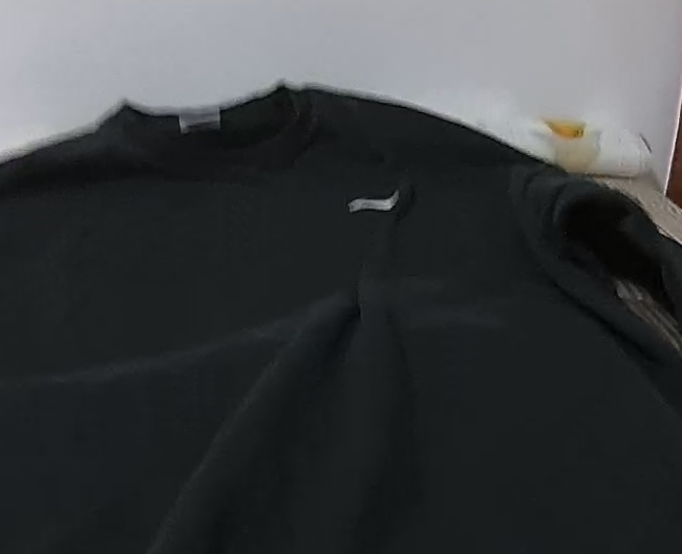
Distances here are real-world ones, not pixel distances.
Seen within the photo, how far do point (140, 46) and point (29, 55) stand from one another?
0.114m

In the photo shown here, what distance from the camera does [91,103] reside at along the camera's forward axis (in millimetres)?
605

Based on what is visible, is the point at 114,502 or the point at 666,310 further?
the point at 666,310

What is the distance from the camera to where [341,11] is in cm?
60.2

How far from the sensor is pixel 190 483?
0.232m

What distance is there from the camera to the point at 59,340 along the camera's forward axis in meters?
0.356

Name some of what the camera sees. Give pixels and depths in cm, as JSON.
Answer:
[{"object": "black sweatshirt", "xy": [238, 454], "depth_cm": 24.3}]

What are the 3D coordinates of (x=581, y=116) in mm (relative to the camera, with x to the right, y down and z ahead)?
(256, -185, 664)

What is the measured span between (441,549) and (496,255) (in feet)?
0.837

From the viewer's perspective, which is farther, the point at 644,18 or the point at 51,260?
the point at 644,18

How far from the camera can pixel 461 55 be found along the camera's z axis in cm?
62.9

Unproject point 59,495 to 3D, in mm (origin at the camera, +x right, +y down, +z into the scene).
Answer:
(-117, 84, 238)

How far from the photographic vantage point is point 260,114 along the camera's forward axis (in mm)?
590

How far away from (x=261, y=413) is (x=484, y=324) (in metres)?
0.130

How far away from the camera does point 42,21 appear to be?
567 millimetres

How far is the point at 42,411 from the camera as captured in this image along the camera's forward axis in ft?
0.941

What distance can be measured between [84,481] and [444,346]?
0.176 meters

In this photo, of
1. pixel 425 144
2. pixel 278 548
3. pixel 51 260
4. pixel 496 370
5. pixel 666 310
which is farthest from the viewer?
pixel 425 144
